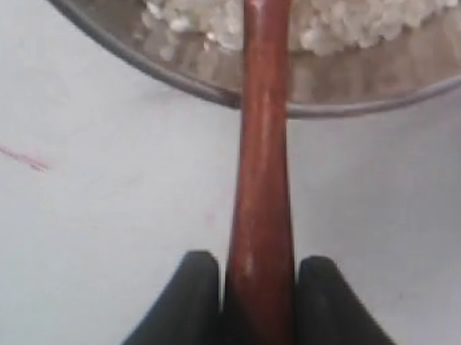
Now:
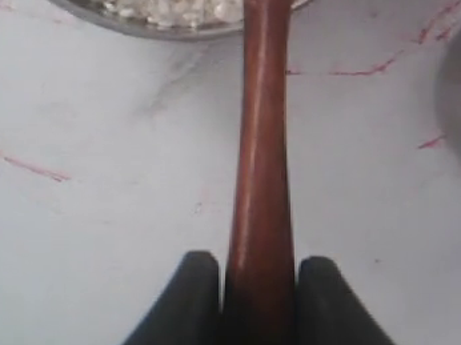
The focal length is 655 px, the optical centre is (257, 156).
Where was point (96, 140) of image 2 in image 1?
[89, 124]
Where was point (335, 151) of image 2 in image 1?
[379, 171]
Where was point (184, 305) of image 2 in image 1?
on the gripper
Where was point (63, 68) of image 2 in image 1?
[52, 24]
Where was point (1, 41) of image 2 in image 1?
out of view
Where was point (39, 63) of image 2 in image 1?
[19, 12]
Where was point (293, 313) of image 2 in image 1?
on the gripper
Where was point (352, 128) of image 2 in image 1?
[405, 148]
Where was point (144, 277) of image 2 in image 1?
[130, 287]
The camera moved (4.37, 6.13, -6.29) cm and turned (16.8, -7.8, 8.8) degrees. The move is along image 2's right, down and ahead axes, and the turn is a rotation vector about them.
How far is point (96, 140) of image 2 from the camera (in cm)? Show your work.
In image 1: (89, 124)
Lens distortion: small
With the camera's turn undone = (89, 124) rotated by (-16.8, 7.8, -8.8) degrees = (190, 337)
Parallax in y = 337 - 140 = 197 px
Pixels from centre = 337 - 156 = 181 px
Depth = (focal length · move down - pixels from centre · move ahead) / parallax = (655 · 6.13 - 181 · (-6.29)) / 197 = (4015.15 - (-1138.49)) / 197 = 5153.64 / 197 = 26.2 cm
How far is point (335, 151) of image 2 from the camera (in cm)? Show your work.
In image 1: (379, 171)
Lens distortion: small
With the camera's turn undone = (379, 171) rotated by (-16.8, 7.8, -8.8) degrees = (499, 346)
Parallax in y = 346 - 151 = 195 px
Pixels from centre = 346 - 156 = 190 px
Depth = (focal length · move down - pixels from centre · move ahead) / parallax = (655 · 6.13 - 190 · (-6.29)) / 195 = (4015.15 - (-1195.1)) / 195 = 5210.25 / 195 = 26.7 cm
